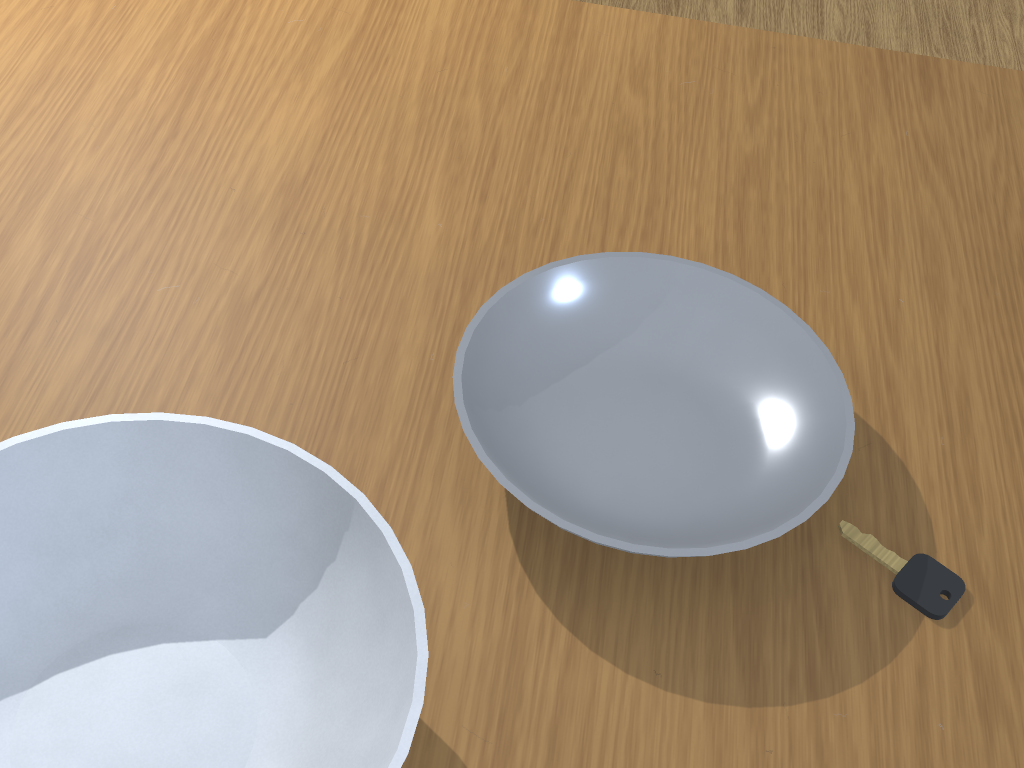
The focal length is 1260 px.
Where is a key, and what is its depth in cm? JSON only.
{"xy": [912, 575], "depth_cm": 42.9}
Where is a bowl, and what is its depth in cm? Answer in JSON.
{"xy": [653, 404], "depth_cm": 46.9}
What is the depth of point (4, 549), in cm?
38.2
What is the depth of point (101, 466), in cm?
39.1
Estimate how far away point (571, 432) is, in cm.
45.7
